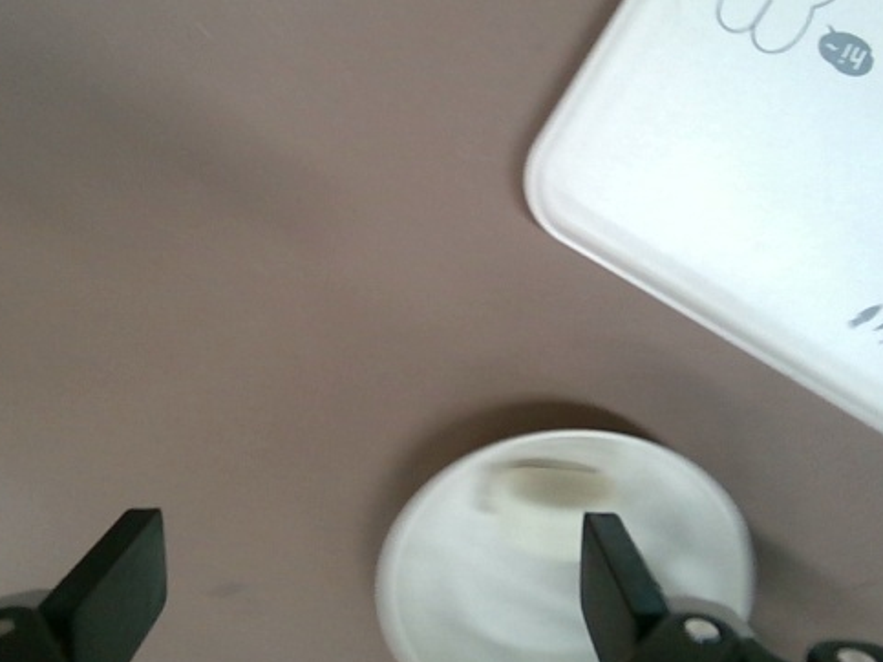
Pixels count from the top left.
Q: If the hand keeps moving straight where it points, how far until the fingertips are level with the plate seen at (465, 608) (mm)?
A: The plate seen at (465, 608) is 231 mm ahead.
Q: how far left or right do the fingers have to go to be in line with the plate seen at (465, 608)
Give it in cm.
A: That's 3.8 cm to the right.
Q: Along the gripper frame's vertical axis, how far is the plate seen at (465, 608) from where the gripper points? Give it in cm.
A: It's 14.4 cm down in the gripper's frame.
